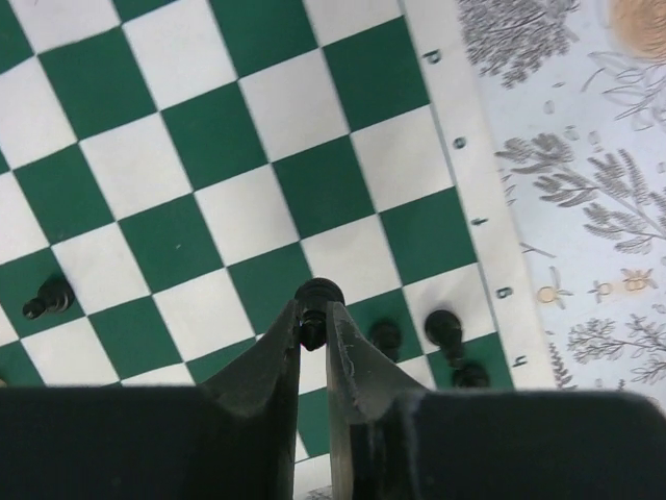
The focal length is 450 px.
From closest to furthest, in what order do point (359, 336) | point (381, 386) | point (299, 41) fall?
point (381, 386)
point (359, 336)
point (299, 41)

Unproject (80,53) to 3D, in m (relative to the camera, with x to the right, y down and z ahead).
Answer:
(-0.106, -0.082, 0.184)

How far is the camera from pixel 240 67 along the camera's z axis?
0.188 meters

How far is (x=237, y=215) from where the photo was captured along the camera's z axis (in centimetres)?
20.3

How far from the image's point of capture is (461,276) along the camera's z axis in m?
0.213

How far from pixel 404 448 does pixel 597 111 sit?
0.208 m

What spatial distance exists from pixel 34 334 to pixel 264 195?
134mm

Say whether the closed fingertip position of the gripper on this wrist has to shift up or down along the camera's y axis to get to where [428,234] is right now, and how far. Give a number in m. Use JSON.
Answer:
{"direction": "up", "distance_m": 0.027}

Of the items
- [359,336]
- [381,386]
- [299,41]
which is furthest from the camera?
[299,41]

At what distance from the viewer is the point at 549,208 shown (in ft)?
0.682

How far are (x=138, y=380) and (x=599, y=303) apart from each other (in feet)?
0.752

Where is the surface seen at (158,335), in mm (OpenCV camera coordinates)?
(-85, 42, 215)

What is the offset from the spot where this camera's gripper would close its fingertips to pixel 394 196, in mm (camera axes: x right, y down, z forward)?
(33, -44, 54)

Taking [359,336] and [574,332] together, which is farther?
[574,332]

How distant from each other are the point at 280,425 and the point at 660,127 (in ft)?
0.710

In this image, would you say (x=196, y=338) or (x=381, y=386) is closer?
(x=381, y=386)

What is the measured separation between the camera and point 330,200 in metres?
0.202

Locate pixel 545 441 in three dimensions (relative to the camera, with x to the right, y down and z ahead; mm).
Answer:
(15, 13, 32)

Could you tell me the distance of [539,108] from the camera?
0.197 meters

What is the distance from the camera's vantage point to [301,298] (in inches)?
6.42

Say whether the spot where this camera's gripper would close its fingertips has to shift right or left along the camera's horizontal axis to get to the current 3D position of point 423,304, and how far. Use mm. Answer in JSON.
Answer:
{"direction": "right", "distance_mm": 49}

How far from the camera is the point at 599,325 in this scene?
22.2 cm

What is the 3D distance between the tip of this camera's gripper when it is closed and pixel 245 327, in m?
0.077

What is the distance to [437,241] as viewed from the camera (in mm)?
208

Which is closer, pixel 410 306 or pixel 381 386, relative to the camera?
pixel 381 386

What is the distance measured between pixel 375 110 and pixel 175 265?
11.4 centimetres

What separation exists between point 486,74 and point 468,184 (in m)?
0.047
